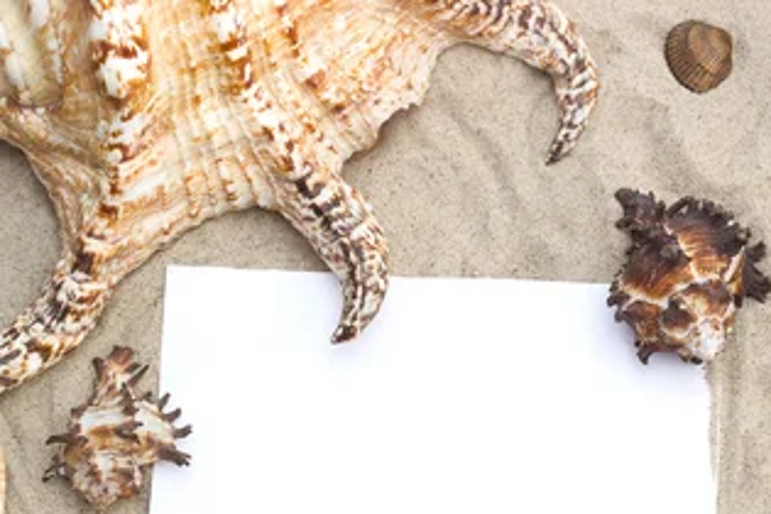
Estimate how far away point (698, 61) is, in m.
0.692
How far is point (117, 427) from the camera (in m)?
0.660
